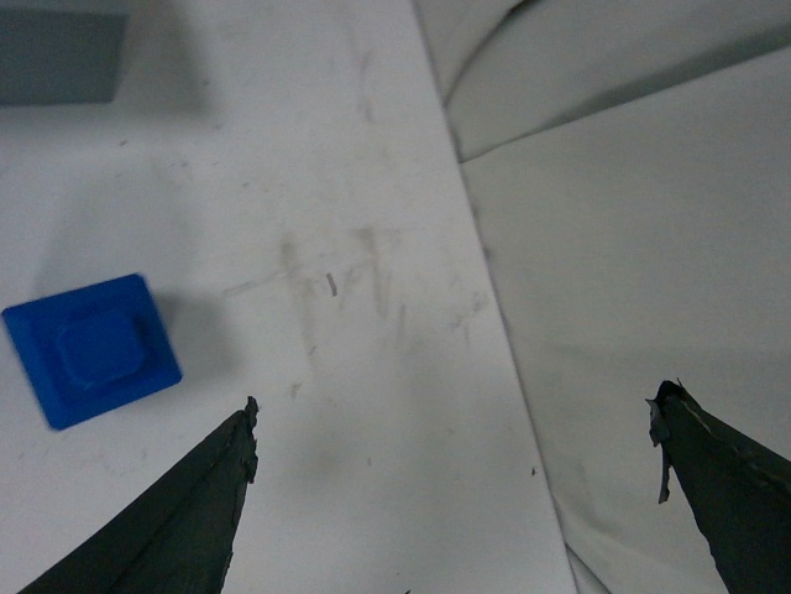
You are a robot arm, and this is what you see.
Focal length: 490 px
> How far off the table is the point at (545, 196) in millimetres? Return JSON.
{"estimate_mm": 88}
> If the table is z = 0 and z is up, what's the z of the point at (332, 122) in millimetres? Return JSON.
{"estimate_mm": 0}
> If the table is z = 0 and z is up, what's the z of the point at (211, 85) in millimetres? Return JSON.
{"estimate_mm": 0}
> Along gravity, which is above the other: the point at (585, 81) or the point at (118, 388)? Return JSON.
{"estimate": "point at (585, 81)"}
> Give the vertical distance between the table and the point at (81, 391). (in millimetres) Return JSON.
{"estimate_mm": 79}
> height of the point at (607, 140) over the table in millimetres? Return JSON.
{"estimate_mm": 142}
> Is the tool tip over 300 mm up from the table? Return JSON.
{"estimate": false}
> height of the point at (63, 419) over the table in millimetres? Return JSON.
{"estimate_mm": 75}
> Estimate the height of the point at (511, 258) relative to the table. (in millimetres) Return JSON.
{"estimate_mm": 36}
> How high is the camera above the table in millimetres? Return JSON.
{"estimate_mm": 279}
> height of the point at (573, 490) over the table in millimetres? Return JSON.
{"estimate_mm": 30}
